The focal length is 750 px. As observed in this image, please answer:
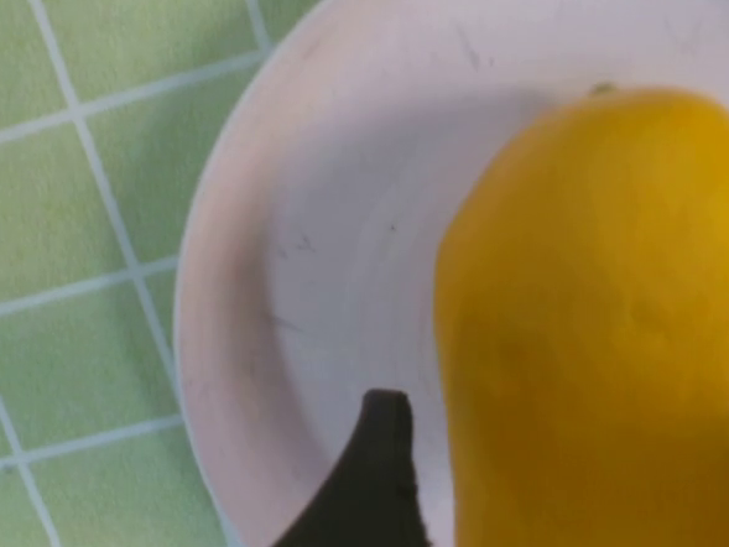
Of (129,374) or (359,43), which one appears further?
(129,374)

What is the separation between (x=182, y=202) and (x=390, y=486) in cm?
11.7

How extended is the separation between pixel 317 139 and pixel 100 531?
0.398 ft

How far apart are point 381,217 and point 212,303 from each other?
0.145ft

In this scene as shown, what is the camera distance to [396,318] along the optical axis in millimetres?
179

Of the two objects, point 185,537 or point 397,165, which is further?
point 185,537

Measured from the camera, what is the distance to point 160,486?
0.647 feet

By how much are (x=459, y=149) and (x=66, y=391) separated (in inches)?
4.63

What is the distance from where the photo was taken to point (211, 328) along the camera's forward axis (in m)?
0.173

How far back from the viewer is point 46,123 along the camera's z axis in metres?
0.180

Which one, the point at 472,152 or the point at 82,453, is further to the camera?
the point at 82,453

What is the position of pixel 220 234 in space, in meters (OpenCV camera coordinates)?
(-0.032, -0.009, 0.169)

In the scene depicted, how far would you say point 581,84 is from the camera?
0.539 feet

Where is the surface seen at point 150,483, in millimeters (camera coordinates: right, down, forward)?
(-57, 56, 197)

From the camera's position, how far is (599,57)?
0.534ft

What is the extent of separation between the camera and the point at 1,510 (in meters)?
0.203

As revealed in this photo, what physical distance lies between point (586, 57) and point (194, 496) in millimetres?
144

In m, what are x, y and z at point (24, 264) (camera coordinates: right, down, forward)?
(-0.085, -0.002, 0.188)

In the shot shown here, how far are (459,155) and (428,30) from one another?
0.091ft

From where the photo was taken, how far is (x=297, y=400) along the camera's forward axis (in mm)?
185

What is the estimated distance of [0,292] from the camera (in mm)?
190
